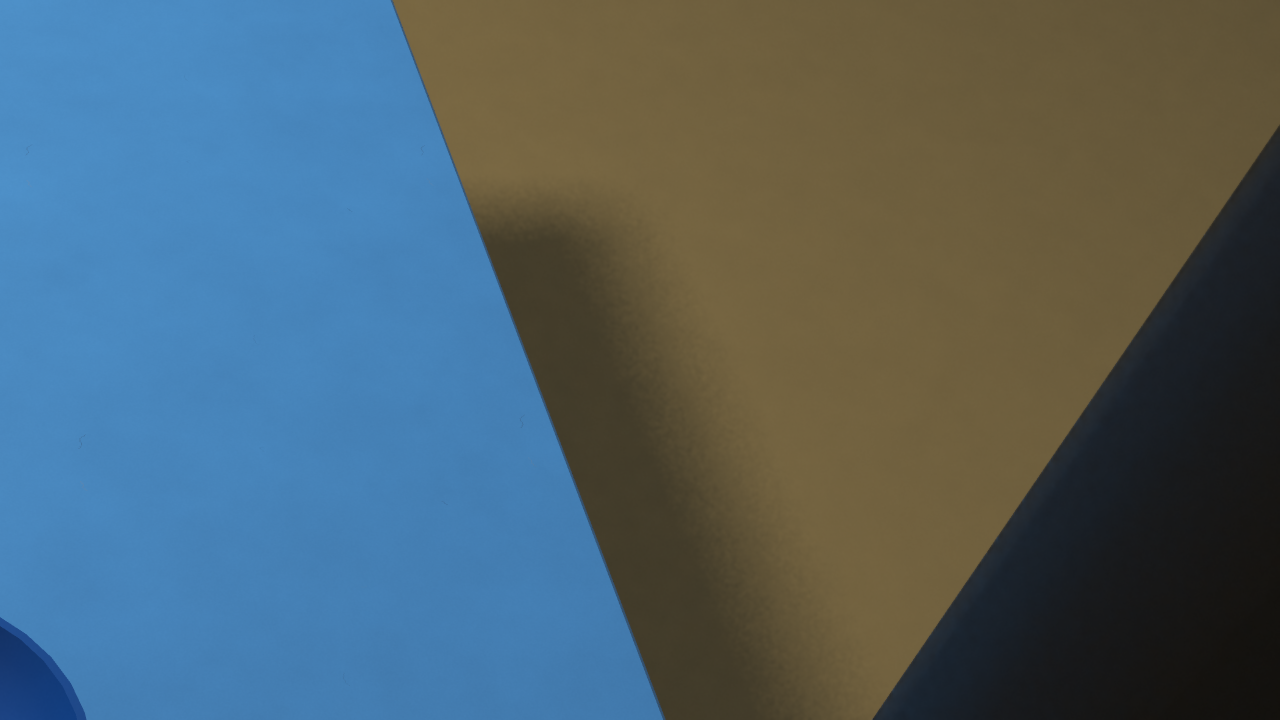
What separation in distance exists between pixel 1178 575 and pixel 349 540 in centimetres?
70.2

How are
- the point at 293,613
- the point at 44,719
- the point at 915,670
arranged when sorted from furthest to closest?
the point at 293,613
the point at 44,719
the point at 915,670

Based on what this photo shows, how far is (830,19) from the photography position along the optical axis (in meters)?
2.494

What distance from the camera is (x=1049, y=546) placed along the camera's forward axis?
22.5 cm

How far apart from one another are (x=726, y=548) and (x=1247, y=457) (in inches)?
65.50

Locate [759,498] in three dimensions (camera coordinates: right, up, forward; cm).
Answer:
(10.1, -11.7, 190.2)

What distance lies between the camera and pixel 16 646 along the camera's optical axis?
0.769m

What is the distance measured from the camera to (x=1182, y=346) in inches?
7.97

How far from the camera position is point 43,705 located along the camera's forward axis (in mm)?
761

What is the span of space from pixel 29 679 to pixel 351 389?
8.73 inches

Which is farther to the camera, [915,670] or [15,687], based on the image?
[15,687]

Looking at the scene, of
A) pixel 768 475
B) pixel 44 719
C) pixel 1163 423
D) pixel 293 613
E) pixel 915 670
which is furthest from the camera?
pixel 768 475

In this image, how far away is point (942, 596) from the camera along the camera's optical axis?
1.868m

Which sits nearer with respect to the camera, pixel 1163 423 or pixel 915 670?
pixel 1163 423

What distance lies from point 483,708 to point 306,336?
0.675 ft

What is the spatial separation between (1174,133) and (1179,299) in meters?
2.360

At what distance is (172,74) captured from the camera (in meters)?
1.075

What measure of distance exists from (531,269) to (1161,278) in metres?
0.667

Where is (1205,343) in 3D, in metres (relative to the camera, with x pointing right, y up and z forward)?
(0.050, 0.001, 0.198)

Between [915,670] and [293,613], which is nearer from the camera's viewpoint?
[915,670]

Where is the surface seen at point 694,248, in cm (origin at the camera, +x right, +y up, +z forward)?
(5.2, 10.5, 213.3)

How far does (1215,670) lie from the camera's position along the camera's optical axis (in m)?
0.202

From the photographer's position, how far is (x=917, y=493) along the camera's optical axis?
1954mm
